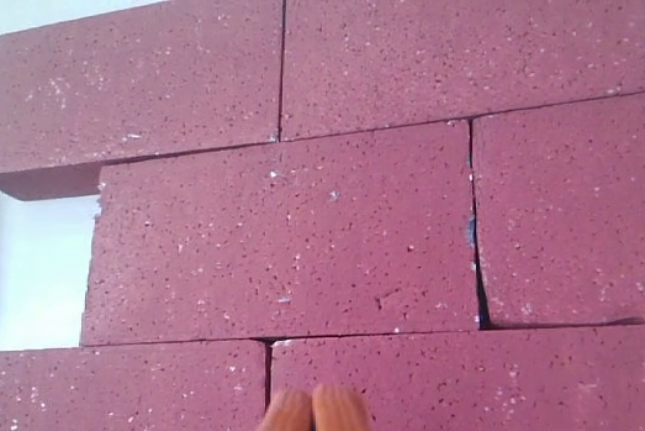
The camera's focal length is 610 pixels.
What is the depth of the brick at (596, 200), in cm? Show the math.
Physical span ≈ 11.5 cm
Edges: (593, 102), (601, 323)
Span in the image = √((601 − 593)² + (323 − 102)²) = 221 px
Distance = focal length × physical span ÷ span in the image = 610 × 11.5 ÷ 221 = 31.7 cm
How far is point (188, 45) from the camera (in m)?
0.41
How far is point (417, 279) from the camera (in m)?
0.32
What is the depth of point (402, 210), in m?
0.33
